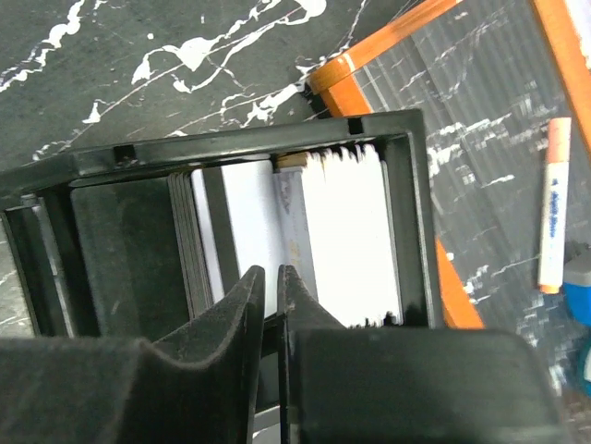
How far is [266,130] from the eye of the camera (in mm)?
154

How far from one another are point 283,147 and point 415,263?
86 millimetres

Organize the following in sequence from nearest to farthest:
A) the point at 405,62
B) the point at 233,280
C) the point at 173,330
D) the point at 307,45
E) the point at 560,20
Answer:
the point at 173,330
the point at 233,280
the point at 307,45
the point at 405,62
the point at 560,20

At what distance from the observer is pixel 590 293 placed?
287 millimetres

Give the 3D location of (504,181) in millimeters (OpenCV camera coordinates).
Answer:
(152, -29, 292)

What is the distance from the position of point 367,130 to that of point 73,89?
0.146 m

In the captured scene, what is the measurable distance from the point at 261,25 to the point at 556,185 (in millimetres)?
225

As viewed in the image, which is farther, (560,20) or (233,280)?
(560,20)

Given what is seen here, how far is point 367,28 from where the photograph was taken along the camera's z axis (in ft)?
0.813

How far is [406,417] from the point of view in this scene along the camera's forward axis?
0.102ft

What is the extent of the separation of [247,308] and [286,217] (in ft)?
0.361

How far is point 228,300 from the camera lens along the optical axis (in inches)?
4.27

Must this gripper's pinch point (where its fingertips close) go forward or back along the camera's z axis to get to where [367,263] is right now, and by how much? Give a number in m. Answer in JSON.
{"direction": "forward", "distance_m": 0.047}

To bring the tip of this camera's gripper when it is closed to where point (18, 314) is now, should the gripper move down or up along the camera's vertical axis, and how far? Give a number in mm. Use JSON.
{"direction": "down", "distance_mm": 27}

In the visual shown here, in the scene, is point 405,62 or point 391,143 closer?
point 391,143

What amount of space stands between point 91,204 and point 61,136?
0.119 feet

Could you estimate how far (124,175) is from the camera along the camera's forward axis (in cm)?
15.5

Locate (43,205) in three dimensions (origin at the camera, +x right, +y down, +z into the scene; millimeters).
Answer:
(-101, -6, 158)

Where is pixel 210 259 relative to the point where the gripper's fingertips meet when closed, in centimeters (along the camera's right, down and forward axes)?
(-3.2, -0.1, 4.6)

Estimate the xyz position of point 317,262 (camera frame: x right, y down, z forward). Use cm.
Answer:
(1.0, 1.9, 18.8)

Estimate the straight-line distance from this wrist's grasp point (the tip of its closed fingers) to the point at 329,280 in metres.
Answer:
0.050

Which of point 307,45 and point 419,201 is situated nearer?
point 419,201

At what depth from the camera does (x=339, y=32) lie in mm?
242

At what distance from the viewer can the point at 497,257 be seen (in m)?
0.296

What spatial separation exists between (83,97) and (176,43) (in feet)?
0.181

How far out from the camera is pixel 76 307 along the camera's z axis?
6.93 inches

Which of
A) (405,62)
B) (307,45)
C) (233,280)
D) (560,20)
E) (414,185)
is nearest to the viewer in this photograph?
(233,280)
